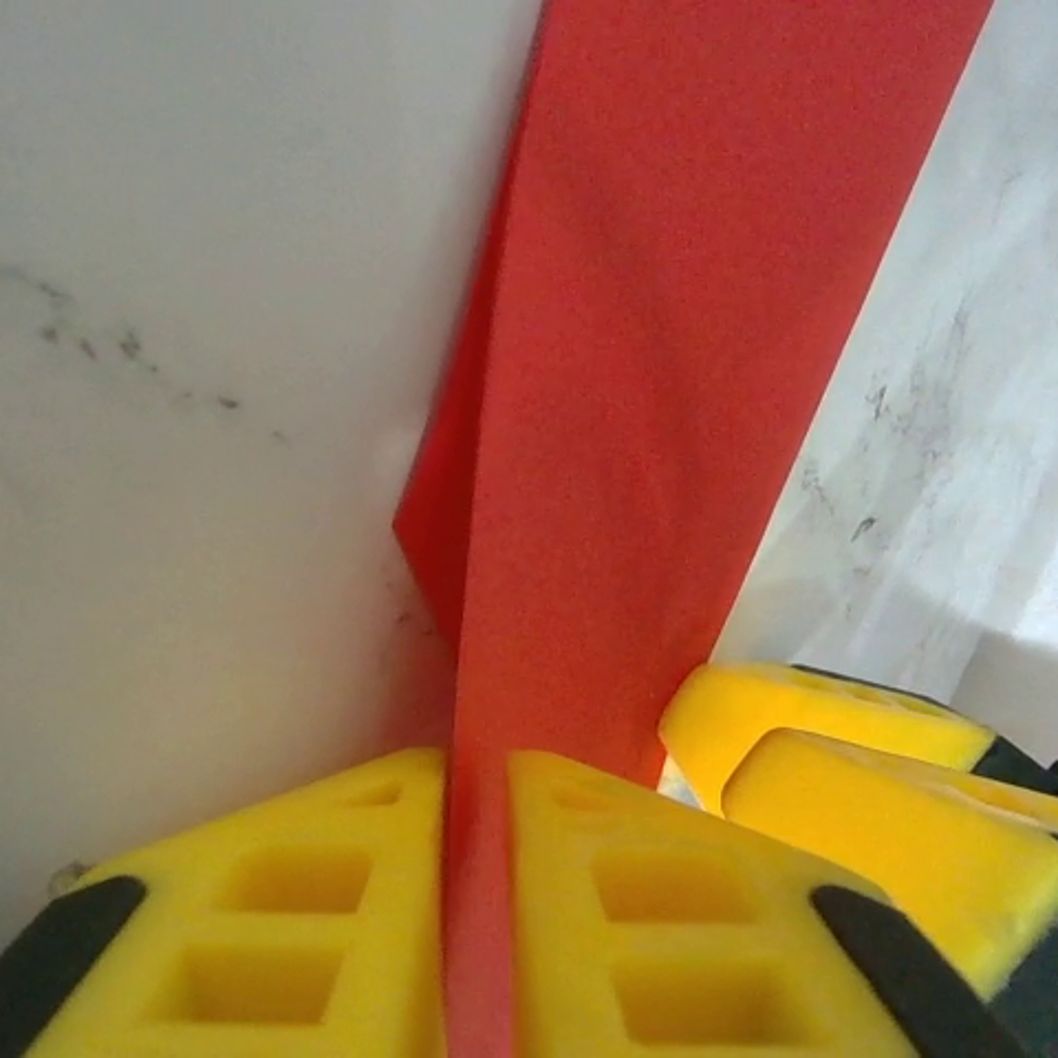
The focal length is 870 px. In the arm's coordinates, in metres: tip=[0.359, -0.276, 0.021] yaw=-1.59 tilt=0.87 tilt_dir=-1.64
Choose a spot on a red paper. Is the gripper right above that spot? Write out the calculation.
Red paper: pixel (717, 164)
Spot straight below the gripper: (456, 778)
Error right in the picture ≈ 0.052 m
Error up in the picture ≈ 0.058 m
Picture right, in the arm's axes = (cos(yaw), sin(yaw)) = (cos(-1.59), sin(-1.59)) = (-0.019, -1.000)
Picture up, in the arm's axes = (-sin(yaw), cos(yaw)) = (1.000, -0.019)
Move = error right · picture right + error up · picture up = 0.052 · (-0.019, -1.000) + 0.058 · (1.000, -0.019) = (0.057, -0.053) m
Target = tip + move = (0.359, -0.276) + (0.057, -0.053) = (0.416, -0.329) m
Distance to move = √(0.057² + (-0.053)²) = 0.078 m
Lined up (within 0.02 m)? 0.078 ≥ 0.02, so no
